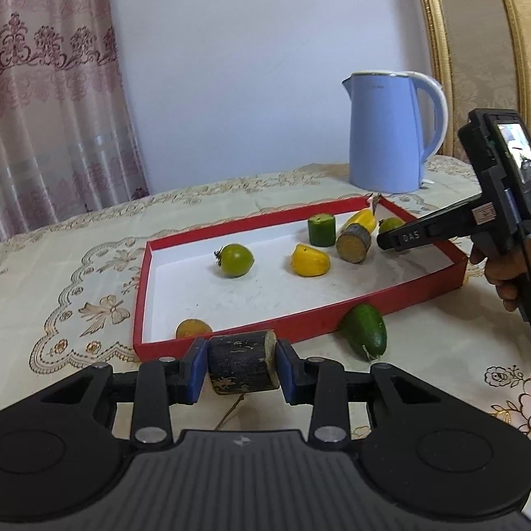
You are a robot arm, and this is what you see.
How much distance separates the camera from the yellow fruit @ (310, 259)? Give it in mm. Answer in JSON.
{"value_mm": 303}
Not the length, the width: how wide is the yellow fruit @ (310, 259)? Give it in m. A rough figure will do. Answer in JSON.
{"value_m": 0.04}
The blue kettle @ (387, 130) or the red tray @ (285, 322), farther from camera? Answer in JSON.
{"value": "blue kettle"}
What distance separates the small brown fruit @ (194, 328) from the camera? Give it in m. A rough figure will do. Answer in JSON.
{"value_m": 0.23}
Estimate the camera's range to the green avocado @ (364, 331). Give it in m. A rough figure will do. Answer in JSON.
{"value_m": 0.21}
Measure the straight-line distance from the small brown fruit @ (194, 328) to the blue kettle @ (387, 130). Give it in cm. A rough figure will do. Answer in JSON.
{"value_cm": 48}
